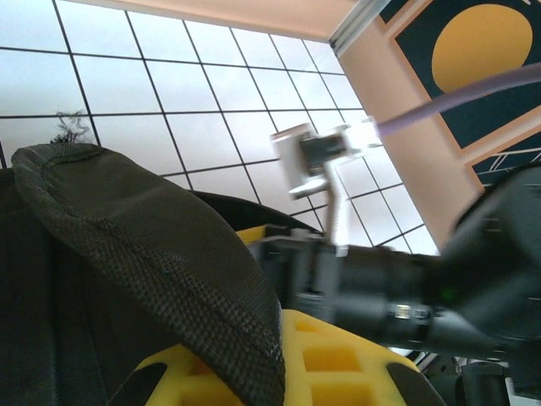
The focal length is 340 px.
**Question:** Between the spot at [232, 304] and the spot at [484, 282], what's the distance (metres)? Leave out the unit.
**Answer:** 0.121

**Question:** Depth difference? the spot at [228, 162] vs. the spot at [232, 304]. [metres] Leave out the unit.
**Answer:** 0.453

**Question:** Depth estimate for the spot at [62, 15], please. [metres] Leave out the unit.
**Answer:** 0.470

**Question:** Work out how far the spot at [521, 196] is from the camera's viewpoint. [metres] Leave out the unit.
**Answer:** 0.129

